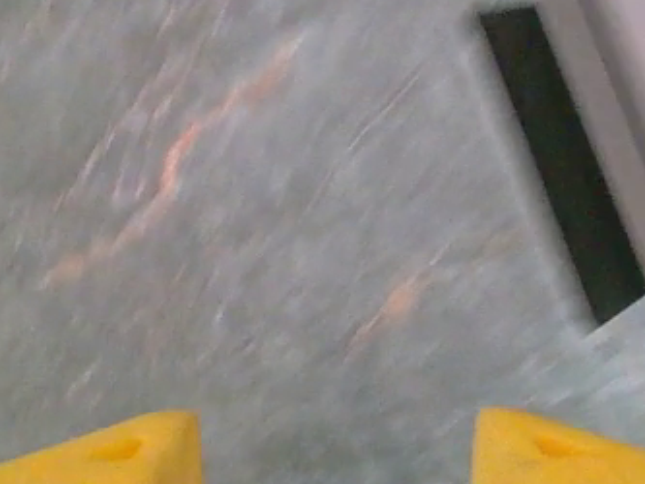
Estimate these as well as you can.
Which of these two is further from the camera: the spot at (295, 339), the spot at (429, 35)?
The spot at (295, 339)

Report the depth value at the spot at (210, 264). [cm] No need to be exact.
32 cm

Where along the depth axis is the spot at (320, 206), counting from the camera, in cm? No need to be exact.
29 cm

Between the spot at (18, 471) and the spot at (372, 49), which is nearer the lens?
The spot at (18, 471)

